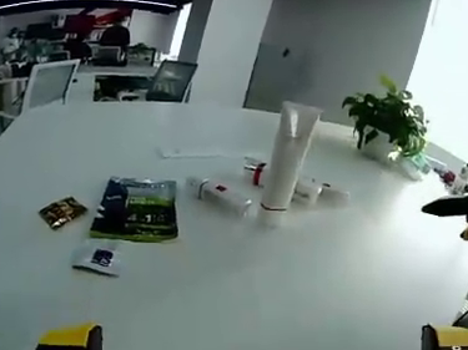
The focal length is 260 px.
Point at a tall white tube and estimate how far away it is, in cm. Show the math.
Pixel: (286, 155)
Endpoints: (273, 154), (304, 163)
Size in the image = sqrt((304 - 273)**2 + (163 - 154)**2) = 32 px
Actual size ~ 4.5 cm
Depth = focal length * actual size / size in the image = 260 * 4.5 / 32 = 36.6 cm
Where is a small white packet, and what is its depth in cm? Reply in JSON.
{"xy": [97, 260], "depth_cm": 25.0}
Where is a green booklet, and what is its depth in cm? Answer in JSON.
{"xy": [135, 209], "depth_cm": 34.5}
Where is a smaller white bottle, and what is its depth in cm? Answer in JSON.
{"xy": [220, 194], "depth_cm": 39.7}
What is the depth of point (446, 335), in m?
0.08
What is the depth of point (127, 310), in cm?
21.5
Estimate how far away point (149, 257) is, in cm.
28.2
